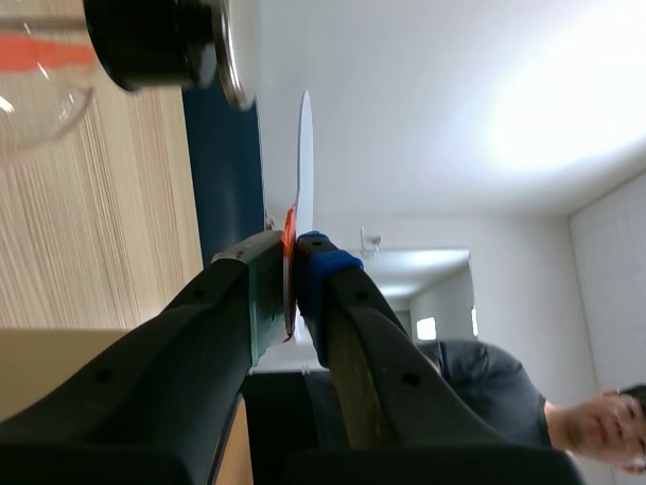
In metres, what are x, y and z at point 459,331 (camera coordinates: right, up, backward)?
(0.937, -0.610, -2.822)

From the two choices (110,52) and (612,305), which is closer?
(110,52)

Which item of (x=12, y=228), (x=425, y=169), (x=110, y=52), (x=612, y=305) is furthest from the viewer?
(x=612, y=305)

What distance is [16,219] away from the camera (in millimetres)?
238

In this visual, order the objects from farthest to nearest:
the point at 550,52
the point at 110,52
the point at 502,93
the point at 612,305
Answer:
the point at 612,305 > the point at 502,93 > the point at 550,52 > the point at 110,52

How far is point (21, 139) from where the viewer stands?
243 millimetres

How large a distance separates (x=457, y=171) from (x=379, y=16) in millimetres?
1131

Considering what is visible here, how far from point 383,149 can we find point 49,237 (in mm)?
1799

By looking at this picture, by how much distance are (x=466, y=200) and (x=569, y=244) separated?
0.838m

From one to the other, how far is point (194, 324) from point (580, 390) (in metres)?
3.042

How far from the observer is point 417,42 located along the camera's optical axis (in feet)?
4.300

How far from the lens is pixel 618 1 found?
1.155 m

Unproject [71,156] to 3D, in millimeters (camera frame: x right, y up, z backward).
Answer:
(-175, 60, -289)

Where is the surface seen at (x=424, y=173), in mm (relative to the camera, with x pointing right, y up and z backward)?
(542, 367, -2191)

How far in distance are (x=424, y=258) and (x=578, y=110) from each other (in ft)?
4.530

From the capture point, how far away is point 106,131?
1.098 feet

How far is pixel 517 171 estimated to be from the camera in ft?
7.070

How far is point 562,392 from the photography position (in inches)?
98.59

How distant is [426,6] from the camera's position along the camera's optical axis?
118.1cm

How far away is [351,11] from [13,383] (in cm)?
127.6

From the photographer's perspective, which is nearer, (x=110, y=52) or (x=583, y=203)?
(x=110, y=52)

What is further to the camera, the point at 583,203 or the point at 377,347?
the point at 583,203

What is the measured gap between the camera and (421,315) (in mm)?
3333
